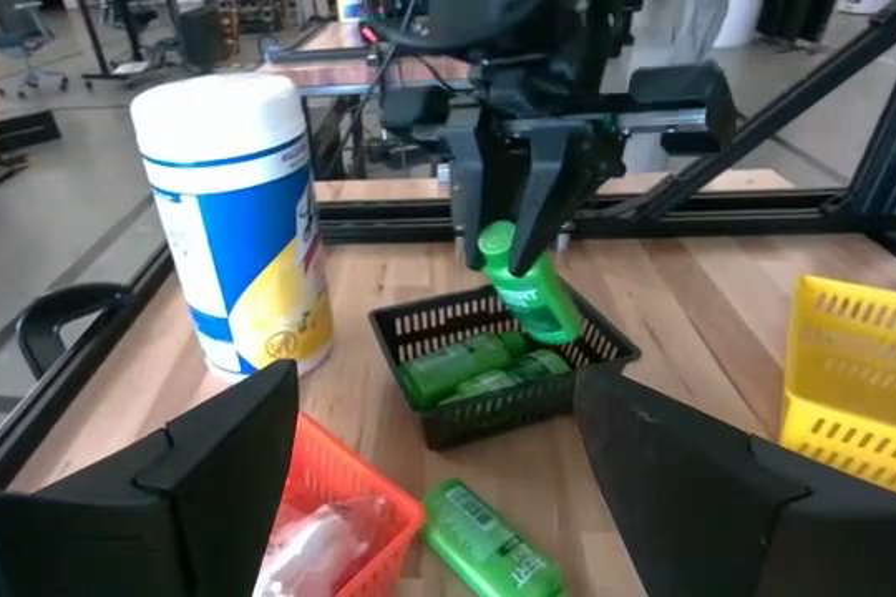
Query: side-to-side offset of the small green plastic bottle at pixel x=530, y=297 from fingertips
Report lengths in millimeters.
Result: Looks like 65 mm right.
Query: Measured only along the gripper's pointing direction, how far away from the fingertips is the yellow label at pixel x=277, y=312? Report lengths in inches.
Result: About 10.4 in.
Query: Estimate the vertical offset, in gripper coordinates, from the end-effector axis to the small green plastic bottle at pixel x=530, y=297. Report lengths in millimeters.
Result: Move 41 mm down.
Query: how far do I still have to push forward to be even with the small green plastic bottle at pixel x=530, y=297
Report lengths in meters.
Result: 0.179 m ahead.
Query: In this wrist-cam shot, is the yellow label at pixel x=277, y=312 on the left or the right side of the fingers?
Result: Hmm, left.
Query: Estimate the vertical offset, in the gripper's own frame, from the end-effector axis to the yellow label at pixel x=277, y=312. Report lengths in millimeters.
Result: The gripper should go 83 mm down.
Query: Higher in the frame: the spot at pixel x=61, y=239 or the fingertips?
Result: The spot at pixel x=61, y=239 is higher in the frame.
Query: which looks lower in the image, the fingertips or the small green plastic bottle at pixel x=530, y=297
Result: The fingertips are lower in the image.
